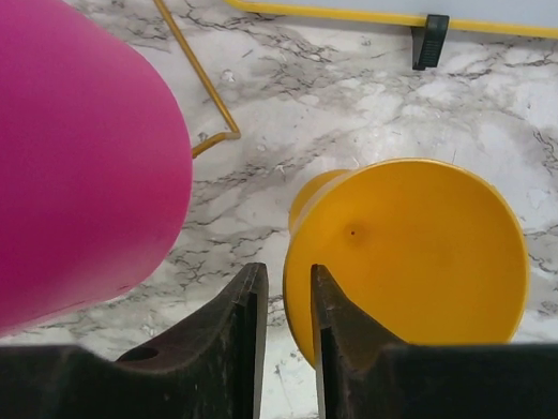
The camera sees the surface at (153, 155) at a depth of 10.4 centimeters.
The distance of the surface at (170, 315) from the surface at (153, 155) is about 22.9 centimeters.
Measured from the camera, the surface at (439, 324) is 16.7 centimeters away.
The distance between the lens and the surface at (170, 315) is 30.9 centimeters.
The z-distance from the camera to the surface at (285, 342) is 30.9 centimeters.
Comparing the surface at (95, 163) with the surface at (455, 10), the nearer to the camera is the surface at (95, 163).
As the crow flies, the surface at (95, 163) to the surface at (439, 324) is 14.2 centimeters.
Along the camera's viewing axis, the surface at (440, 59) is 28.8 centimeters out.
